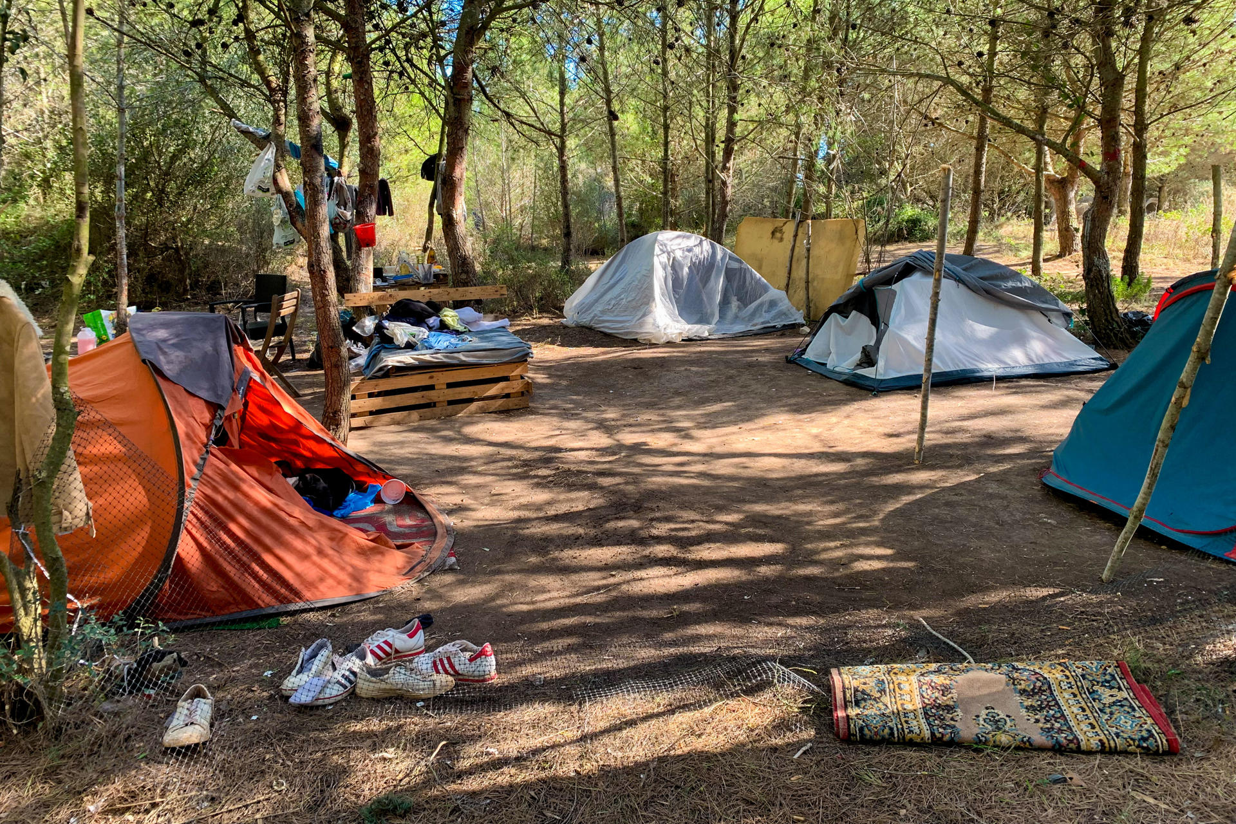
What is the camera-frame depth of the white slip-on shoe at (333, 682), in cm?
281.6
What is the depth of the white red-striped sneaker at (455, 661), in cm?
297.5
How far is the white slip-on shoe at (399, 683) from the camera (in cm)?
285.0
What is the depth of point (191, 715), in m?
2.523
